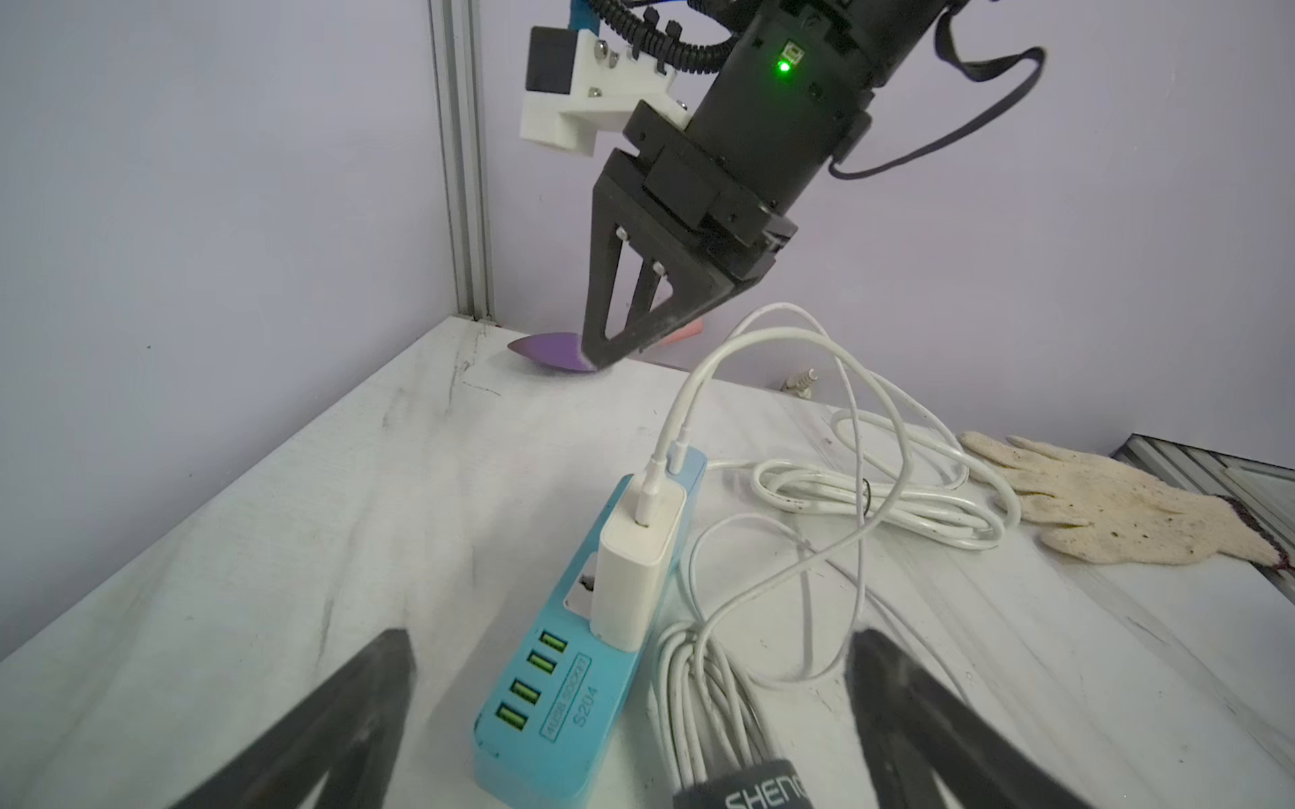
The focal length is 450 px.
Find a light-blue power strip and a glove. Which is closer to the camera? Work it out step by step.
Light-blue power strip: pixel (555, 703), depth ≈ 19.1 cm
Glove: pixel (1108, 512), depth ≈ 37.5 cm
Compare the depths: 19.1 < 37.5
Closer: light-blue power strip
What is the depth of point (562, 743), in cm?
18.2
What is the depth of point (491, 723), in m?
0.182
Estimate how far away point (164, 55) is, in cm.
22.6
